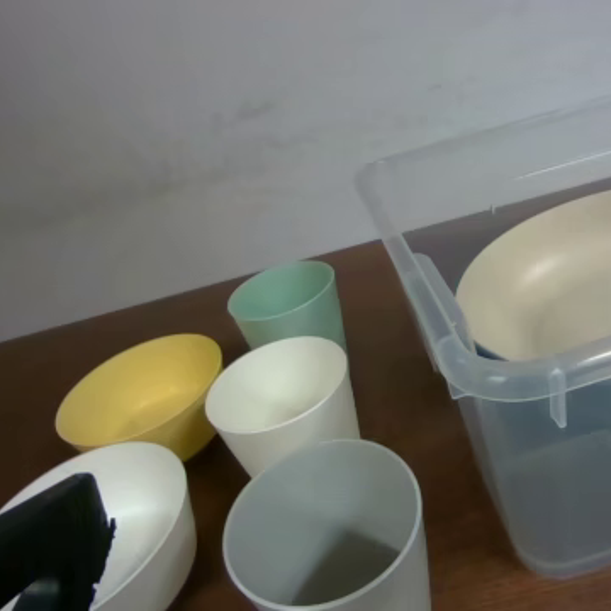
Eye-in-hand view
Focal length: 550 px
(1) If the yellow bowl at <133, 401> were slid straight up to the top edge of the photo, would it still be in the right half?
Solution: no
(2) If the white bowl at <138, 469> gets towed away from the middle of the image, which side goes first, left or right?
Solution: left
